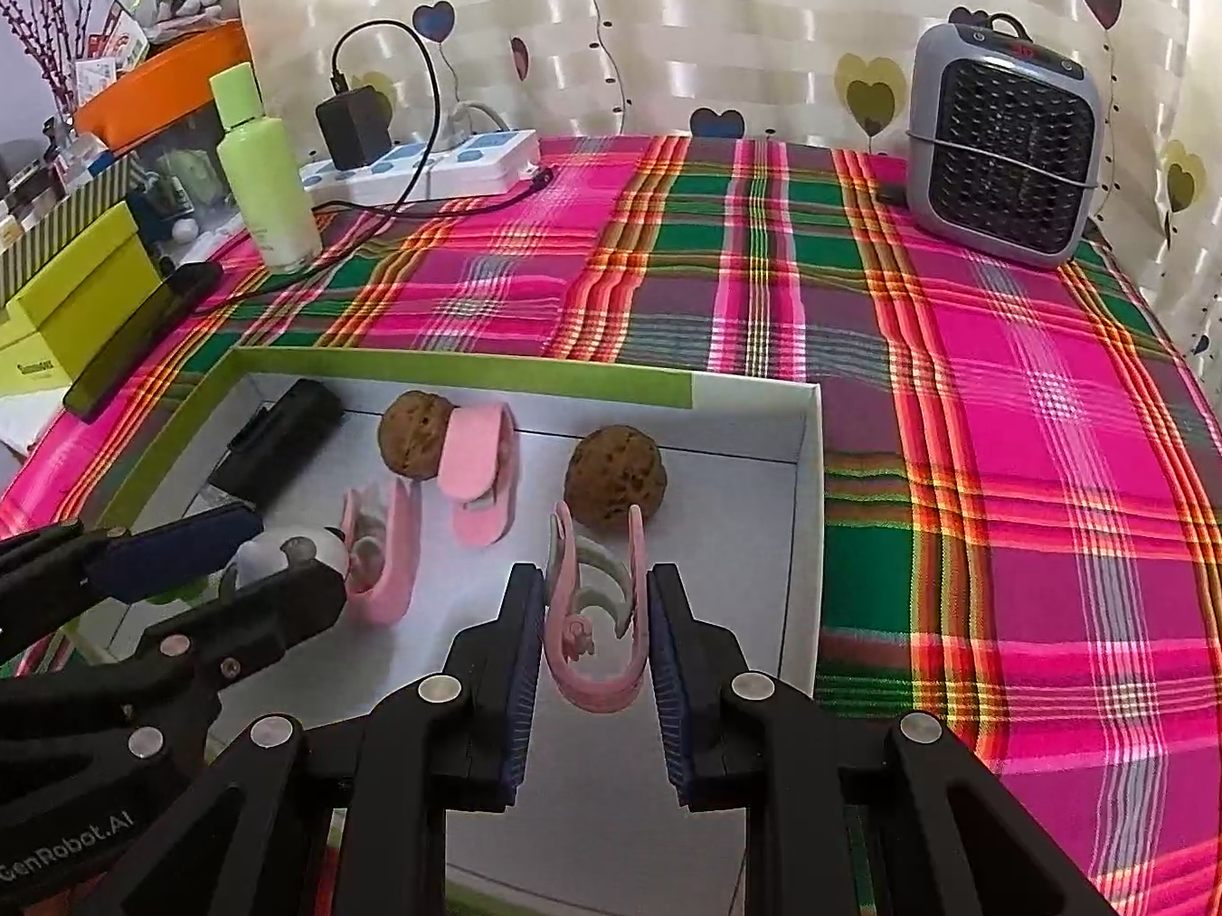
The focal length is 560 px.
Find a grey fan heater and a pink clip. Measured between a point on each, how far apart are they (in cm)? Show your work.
Grey fan heater: at (1006, 118), depth ≈ 19.0 cm
Pink clip: at (478, 458), depth ≈ 16.4 cm
Difference across the image ≈ 30.3 cm
Depth difference = 19.0 − 16.4 = 2.6 cm
Distance = √(difference across the image² + depth difference²) = √(30.3² + 2.6²) = 30.4 cm
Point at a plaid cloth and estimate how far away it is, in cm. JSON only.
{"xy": [1046, 547], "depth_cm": 13.6}
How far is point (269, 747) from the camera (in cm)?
6.0
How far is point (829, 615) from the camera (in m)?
0.139
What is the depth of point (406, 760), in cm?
6.2
